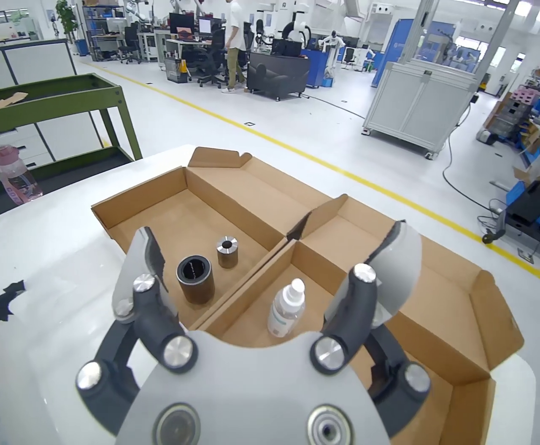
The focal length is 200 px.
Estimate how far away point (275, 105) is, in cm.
306.0
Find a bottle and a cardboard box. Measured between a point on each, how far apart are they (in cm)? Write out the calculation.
Bottle: pixel (287, 308), depth: about 23.3 cm
Cardboard box: pixel (229, 194), depth: about 43.1 cm
Difference across the image: about 18.2 cm
Depth difference = 43.1 - 23.3 = 19.8 cm
Total distance = sqrt(difference across the image^2 + depth difference^2) = sqrt(18.2^2 + 19.8^2) = 26.9 cm
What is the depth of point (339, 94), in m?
3.821
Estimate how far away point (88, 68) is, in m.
3.736
